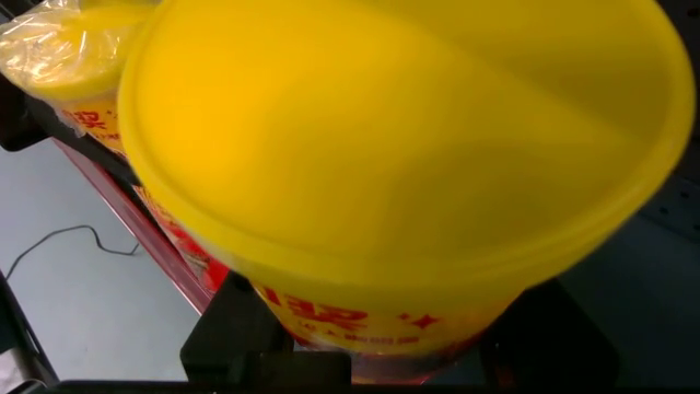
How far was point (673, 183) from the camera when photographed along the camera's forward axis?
264 mm

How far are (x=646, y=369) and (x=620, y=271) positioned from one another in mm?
66

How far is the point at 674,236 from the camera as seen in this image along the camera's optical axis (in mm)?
274

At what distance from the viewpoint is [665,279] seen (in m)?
0.255

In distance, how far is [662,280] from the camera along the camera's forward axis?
0.254 meters

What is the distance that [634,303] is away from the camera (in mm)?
244

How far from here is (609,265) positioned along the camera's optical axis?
26.2cm

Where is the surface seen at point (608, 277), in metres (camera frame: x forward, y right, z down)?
(0.257, 0.187, 0.058)

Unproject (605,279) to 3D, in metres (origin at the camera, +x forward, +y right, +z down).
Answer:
(0.256, 0.184, 0.060)

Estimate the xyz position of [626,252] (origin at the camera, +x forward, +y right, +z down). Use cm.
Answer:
(26.8, 20.8, 4.2)

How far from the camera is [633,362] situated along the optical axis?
22.3 cm

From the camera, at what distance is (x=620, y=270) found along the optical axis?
259 mm

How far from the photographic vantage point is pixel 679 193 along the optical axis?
0.264m
